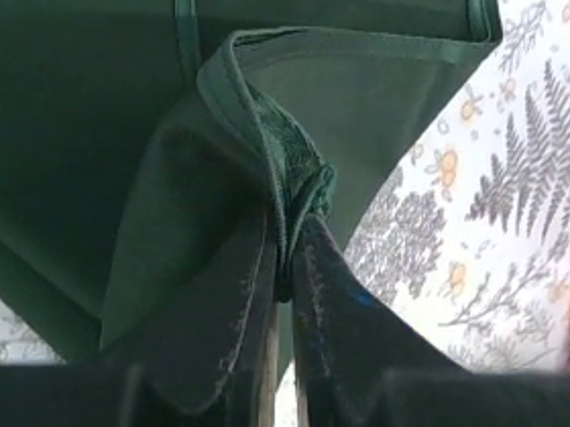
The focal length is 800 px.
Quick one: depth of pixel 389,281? Around 34.0 centimeters.
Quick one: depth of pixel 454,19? Around 31.7 centimeters.
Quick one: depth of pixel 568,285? Around 46.7 centimeters.
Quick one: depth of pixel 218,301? Around 10.0 centimeters.
